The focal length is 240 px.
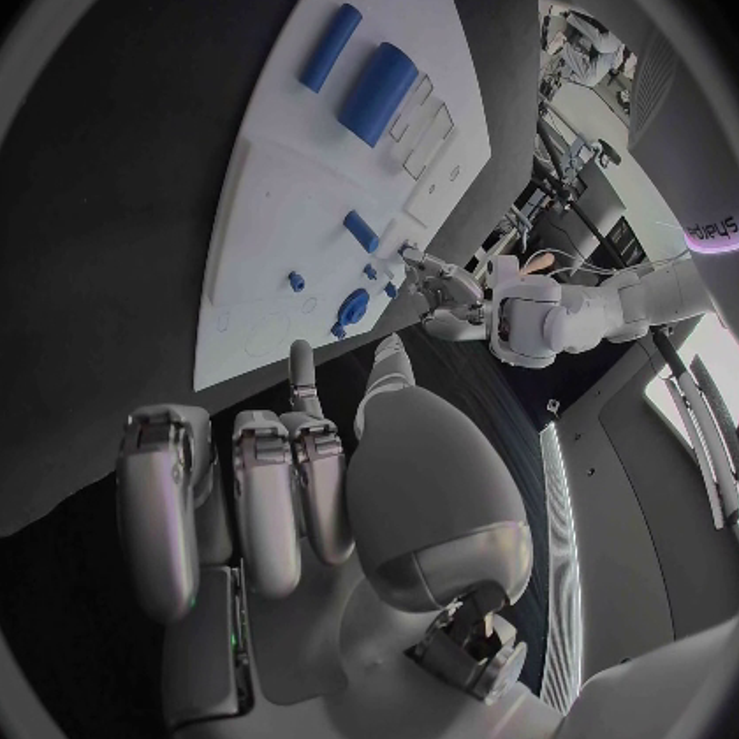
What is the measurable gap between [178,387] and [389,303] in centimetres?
43.1

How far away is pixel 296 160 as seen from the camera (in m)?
0.137

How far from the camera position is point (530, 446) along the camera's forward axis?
2.325 metres

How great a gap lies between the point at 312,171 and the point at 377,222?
13.6 cm

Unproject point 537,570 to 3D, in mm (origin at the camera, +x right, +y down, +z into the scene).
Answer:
(1401, 1294, 1375)

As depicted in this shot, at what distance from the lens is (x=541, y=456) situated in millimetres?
2451

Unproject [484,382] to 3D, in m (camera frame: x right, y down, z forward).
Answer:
(1.110, 0.091, 2.129)

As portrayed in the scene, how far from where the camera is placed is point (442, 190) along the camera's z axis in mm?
308

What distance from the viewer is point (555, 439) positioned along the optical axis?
7.936 feet

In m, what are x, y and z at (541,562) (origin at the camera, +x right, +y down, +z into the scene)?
(1.496, 1.294, 1.453)

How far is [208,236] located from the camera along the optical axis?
0.465 ft

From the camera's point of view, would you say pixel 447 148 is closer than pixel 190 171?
No

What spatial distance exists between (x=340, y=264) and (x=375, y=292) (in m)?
0.146

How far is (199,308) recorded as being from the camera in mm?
172

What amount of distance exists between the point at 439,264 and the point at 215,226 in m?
0.291

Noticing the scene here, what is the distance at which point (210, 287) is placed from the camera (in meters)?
0.157

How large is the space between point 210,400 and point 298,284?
7.04 inches

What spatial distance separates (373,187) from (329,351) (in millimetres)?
277

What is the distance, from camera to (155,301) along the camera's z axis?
0.437 ft

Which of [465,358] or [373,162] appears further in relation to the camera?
[465,358]

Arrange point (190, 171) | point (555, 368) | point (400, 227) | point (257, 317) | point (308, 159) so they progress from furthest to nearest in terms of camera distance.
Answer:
point (555, 368) > point (400, 227) > point (257, 317) > point (308, 159) > point (190, 171)

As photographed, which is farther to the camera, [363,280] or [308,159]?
[363,280]

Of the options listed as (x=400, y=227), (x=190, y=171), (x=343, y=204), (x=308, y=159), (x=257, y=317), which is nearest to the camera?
(x=190, y=171)
